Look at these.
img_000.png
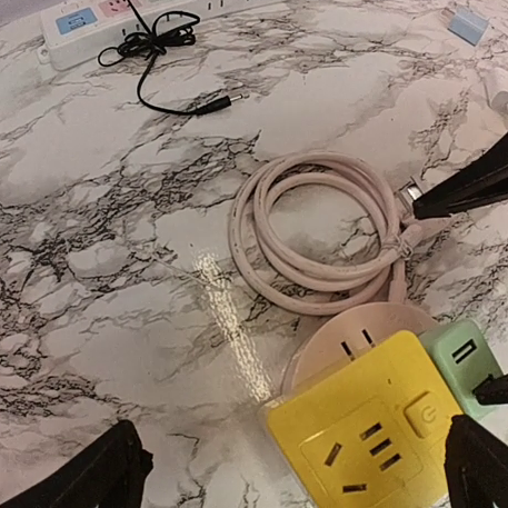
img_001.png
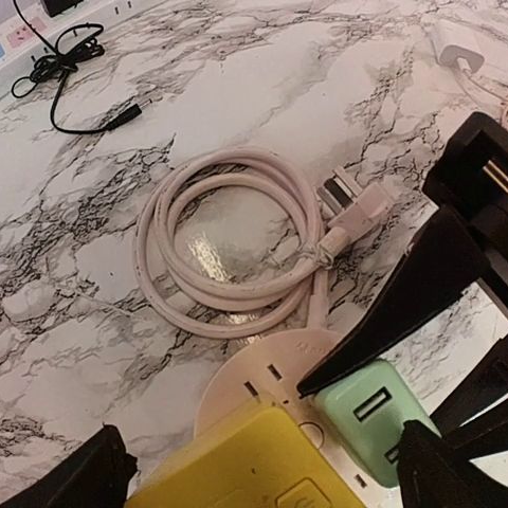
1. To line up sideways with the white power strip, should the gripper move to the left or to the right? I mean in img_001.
left
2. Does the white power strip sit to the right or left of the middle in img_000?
left
